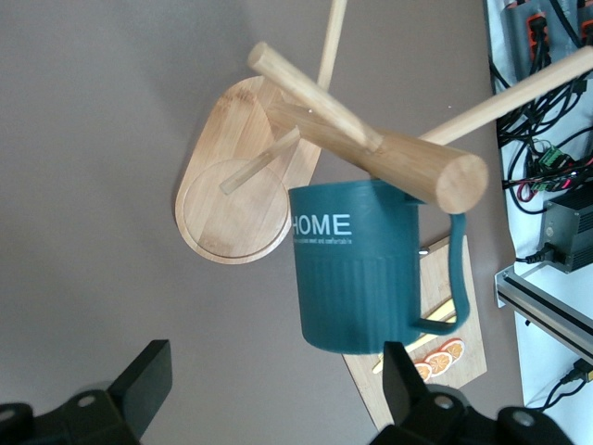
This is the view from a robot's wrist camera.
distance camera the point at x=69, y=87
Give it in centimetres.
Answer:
roughly 32.7cm
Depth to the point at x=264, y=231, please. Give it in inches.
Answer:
roughly 17.1in
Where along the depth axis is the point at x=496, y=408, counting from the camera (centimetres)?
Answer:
roughly 77.9cm
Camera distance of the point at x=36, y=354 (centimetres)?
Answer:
roughly 41.1cm
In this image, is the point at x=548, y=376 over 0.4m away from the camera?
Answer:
yes
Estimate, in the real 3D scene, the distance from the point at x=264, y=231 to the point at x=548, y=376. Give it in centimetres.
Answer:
roughly 78.6cm
